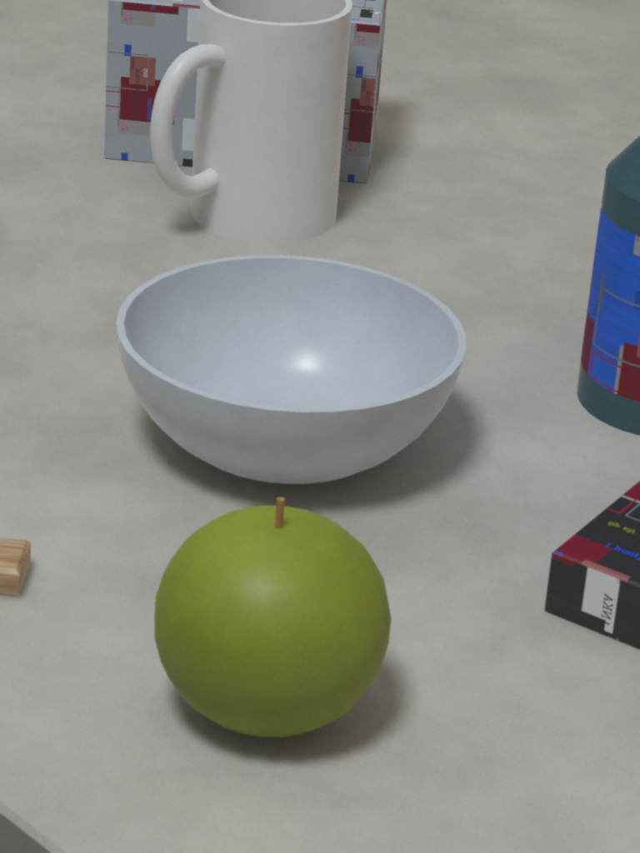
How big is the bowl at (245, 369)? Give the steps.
Actual size ~ 12.6 cm
Edge pixels: (125, 369), (460, 369)
Apparent size = 460 - 125 = 335 px
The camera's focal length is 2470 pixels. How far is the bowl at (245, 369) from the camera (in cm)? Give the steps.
Depth = focal length * actual size / apparent size = 2470 * 12.6 / 335 = 92.9 cm
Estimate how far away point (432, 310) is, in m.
0.977
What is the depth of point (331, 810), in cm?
76.8
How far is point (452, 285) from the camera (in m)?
1.112
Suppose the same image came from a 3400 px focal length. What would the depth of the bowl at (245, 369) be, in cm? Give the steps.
Depth = focal length * actual size / apparent size = 3400 * 12.6 / 335 = 127.9 cm
